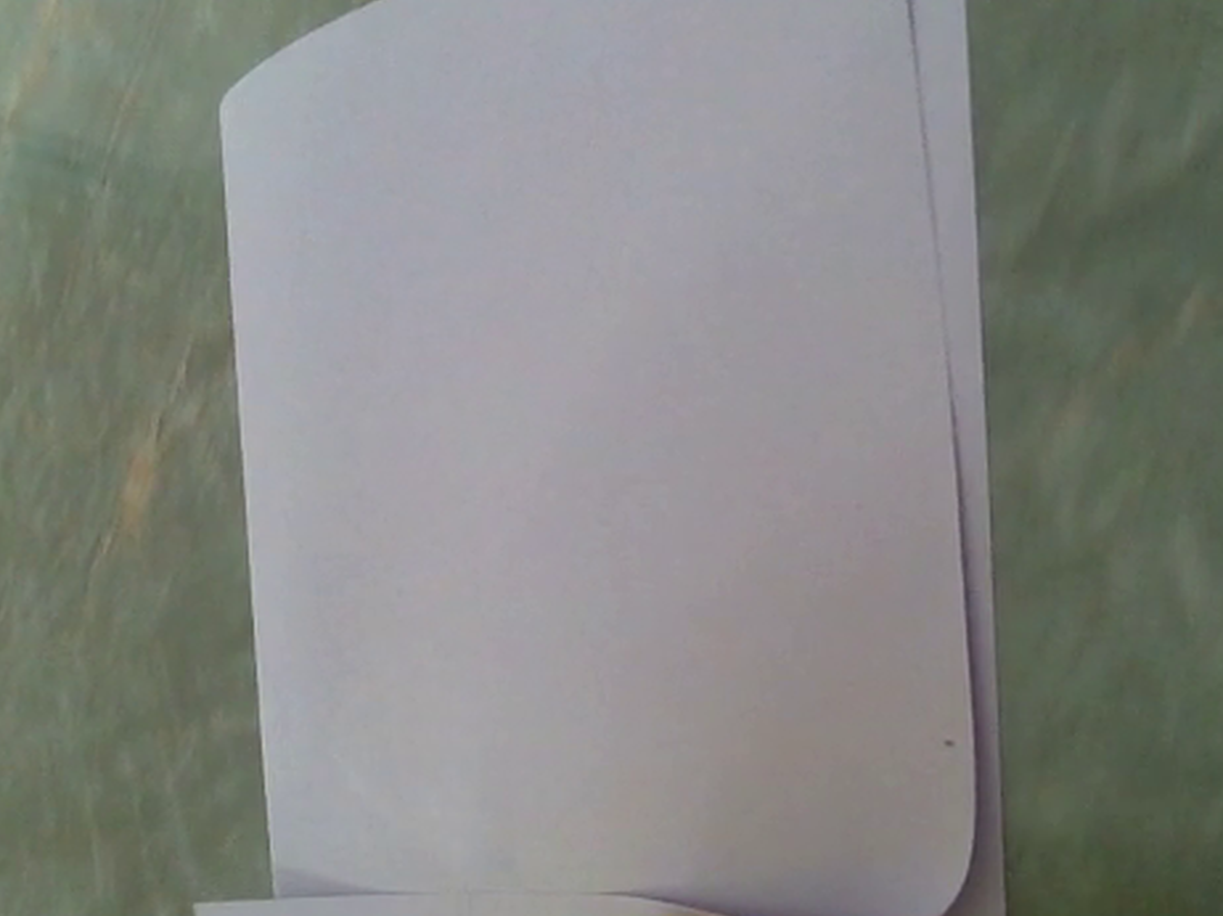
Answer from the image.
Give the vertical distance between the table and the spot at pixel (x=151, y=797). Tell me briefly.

It's 0 mm up.

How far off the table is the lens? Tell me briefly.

It's 74 mm up.

